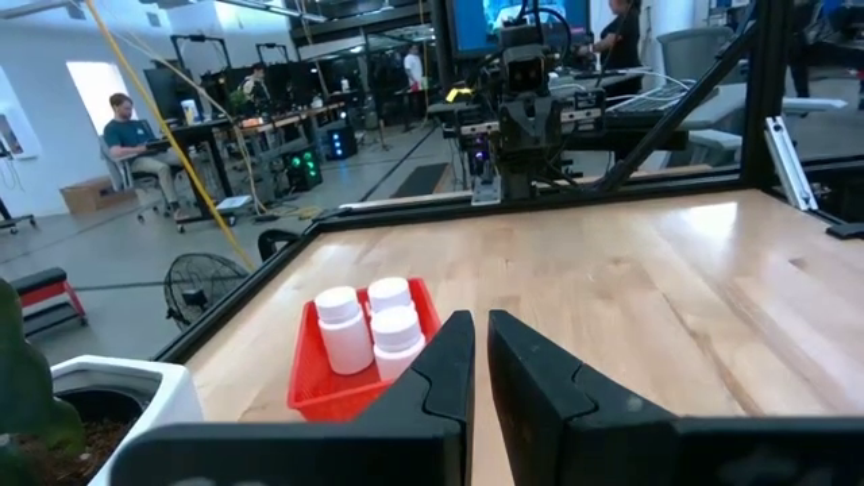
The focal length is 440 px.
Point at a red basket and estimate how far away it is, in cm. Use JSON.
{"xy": [334, 404], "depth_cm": 27.6}
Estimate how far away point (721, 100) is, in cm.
111.4
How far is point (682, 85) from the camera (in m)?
1.158
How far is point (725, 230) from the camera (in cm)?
54.2
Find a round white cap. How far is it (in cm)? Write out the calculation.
Pixel: (338, 304)
Edge pixels: (318, 310), (357, 299)
Apparent size = sqrt((357 - 318)**2 + (310 - 299)**2) = 41 px
True size ~ 3.3 cm
Distance = focal length * true size / apparent size = 440 * 3.3 / 41 = 35.4 cm
